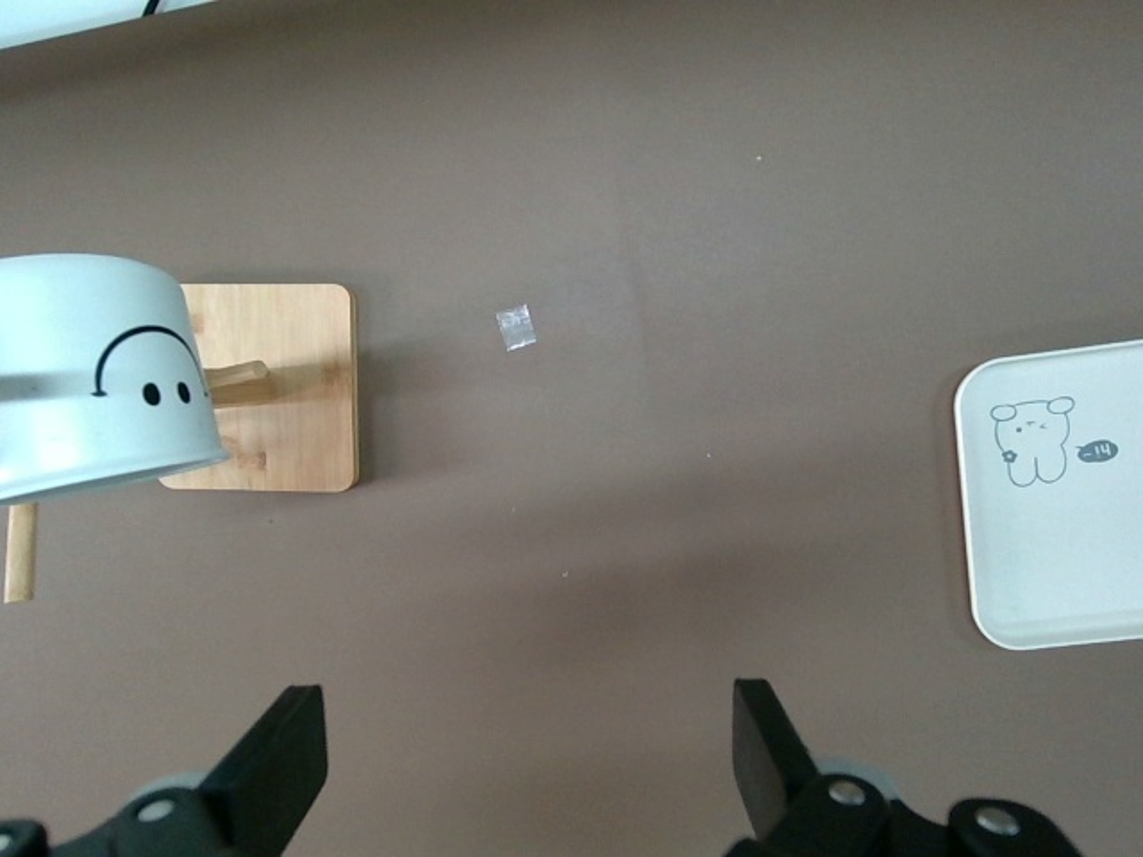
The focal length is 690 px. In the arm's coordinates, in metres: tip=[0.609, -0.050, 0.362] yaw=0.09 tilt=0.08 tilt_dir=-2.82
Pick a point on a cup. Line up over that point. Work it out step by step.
Cup: pixel (91, 400)
Spot straight below the gripper: (602, 465)
Error right in the picture ≈ -0.178 m
Error up in the picture ≈ 0.069 m
Picture right, in the arm's axes = (cos(yaw), sin(yaw)) = (cos(0.09), sin(0.09)) = (0.996, 0.090)
Picture up, in the arm's axes = (-sin(yaw), cos(yaw)) = (-0.090, 0.996)
Move = error right × picture right + error up × picture up = -0.178 × (0.996, 0.090) + 0.069 × (-0.090, 0.996) = (-0.183, 0.053) m
Goal = tip + move = (0.609, -0.050) + (-0.183, 0.053) = (0.426, 0.003) m
Distance to move = √((-0.183)² + 0.053²) = 0.191 m
Lined up already (within 0.02 m)? 0.191 ≥ 0.02, so no
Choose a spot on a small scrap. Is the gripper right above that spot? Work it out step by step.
Small scrap: pixel (517, 325)
Spot straight below the gripper: (602, 465)
Error right in the picture ≈ -0.063 m
Error up in the picture ≈ 0.108 m
Picture right, in the arm's axes = (cos(yaw), sin(yaw)) = (cos(0.09), sin(0.09)) = (0.996, 0.090)
Picture up, in the arm's axes = (-sin(yaw), cos(yaw)) = (-0.090, 0.996)
Move = error right × picture right + error up × picture up = -0.063 × (0.996, 0.090) + 0.108 × (-0.090, 0.996) = (-0.072, 0.102) m
Goal = tip + move = (0.609, -0.050) + (-0.072, 0.102) = (0.537, 0.052) m
Distance to move = √((-0.072)² + 0.102²) = 0.125 m
Lined up (within 0.02 m)? 0.125 ≥ 0.02, so no
